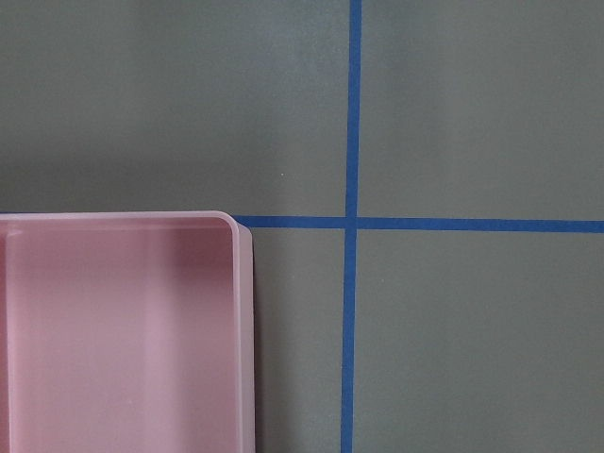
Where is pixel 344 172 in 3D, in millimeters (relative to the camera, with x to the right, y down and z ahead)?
(36, -46, 380)

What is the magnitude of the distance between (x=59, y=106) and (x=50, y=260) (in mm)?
140

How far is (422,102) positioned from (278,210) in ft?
0.510

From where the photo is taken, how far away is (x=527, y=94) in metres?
0.371

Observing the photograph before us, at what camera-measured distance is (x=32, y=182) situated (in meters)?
0.395

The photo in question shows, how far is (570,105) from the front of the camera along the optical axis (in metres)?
0.369

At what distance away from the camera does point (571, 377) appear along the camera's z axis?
14.59 inches

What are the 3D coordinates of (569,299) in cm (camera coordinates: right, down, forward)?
(22.7, 6.3, 37.0)

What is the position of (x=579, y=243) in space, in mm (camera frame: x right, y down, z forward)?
(235, 16, 370)

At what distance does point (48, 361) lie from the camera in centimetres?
39.2

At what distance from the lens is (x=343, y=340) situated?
0.381 meters

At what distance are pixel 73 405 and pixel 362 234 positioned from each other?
0.988ft

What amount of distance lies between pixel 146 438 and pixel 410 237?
293 millimetres

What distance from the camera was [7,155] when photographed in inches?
15.61

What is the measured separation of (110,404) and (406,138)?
35.1 centimetres

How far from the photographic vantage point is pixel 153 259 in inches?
15.25

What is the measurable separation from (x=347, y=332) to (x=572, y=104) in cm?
27.3

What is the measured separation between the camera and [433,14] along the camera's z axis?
0.375m
